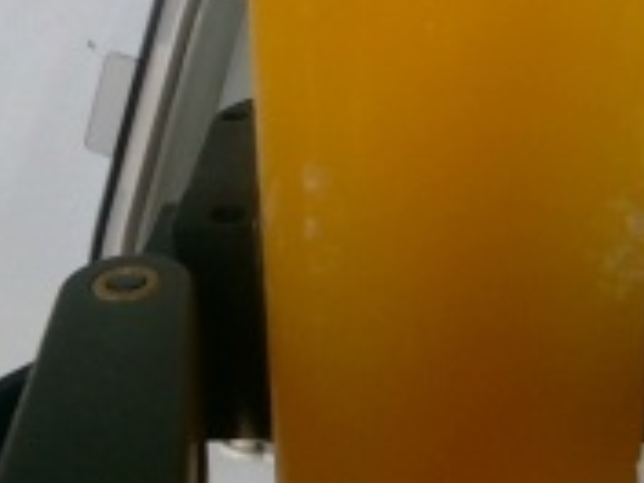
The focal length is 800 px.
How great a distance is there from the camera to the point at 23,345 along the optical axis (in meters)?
0.223

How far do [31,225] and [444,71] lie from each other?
7.18 inches

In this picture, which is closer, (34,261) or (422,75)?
(422,75)

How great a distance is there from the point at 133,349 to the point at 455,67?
0.036m

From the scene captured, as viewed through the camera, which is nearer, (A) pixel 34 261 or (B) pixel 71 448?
(B) pixel 71 448

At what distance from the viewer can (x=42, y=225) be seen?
0.222m

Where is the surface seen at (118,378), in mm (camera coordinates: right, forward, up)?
(-16, 66, -11)

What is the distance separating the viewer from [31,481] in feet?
0.184

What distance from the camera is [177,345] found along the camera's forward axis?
7.0 cm

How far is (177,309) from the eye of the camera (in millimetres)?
75

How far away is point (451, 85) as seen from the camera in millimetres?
64

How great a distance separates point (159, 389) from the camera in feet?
0.213

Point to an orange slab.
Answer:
(470,199)

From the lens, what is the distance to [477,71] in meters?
0.064

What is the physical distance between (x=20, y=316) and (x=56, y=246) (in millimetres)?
22

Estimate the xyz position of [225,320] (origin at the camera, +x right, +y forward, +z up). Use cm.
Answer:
(-1.0, 8.5, -0.8)

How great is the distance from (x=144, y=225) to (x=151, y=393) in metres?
0.126
